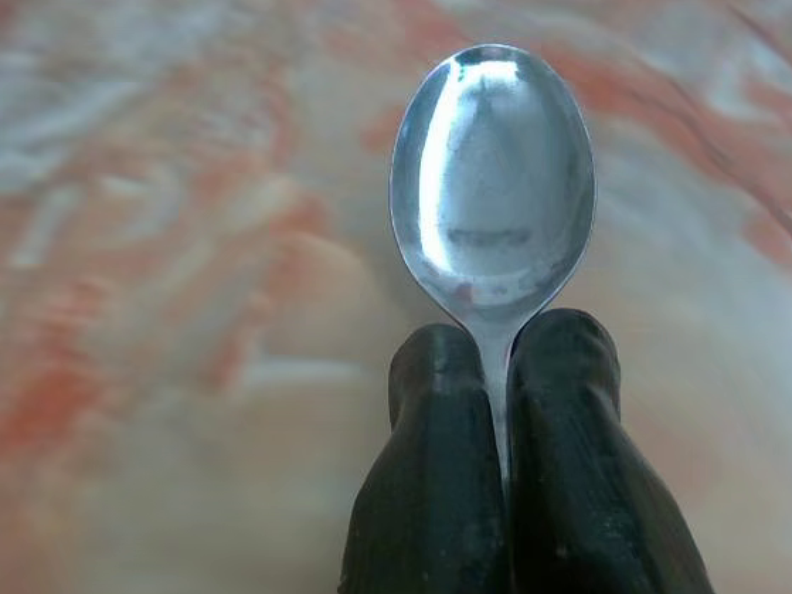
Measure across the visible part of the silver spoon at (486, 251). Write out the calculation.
Actual size ≈ 3.9 cm
Edge pixels: (391, 218), (566, 280)
Size in the image = sqrt((566 - 391)^2 + (280 - 218)^2) = 186 px
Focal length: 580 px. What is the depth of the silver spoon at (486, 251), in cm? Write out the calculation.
Depth = focal length * actual size / size in the image = 580 * 3.9 / 186 = 12.2 cm
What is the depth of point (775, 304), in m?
0.135
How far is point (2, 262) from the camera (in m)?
0.185
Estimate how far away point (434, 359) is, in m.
0.088
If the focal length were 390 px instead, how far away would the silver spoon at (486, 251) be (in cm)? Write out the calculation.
Depth = focal length * actual size / size in the image = 390 * 3.9 / 186 = 8.2 cm
